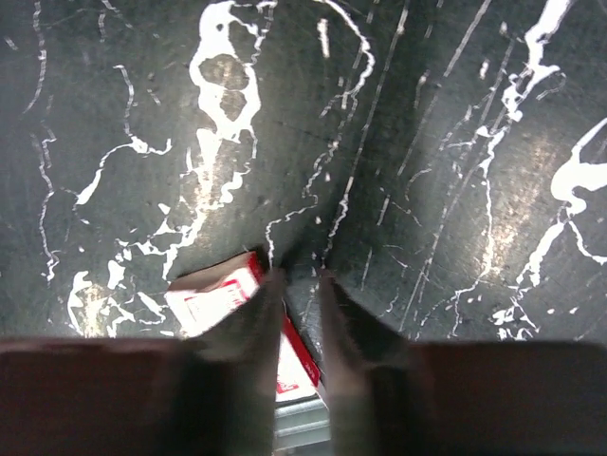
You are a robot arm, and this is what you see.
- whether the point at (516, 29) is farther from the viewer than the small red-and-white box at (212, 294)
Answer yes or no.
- No.
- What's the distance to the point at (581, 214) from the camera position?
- 13.1 cm.
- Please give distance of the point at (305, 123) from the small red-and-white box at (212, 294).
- 7.4 cm.
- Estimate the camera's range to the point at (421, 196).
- 13.5 cm.
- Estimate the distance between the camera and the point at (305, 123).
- 13.0 cm.
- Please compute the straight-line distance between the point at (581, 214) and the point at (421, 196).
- 5.7 cm.
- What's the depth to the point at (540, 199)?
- 13.1 cm.
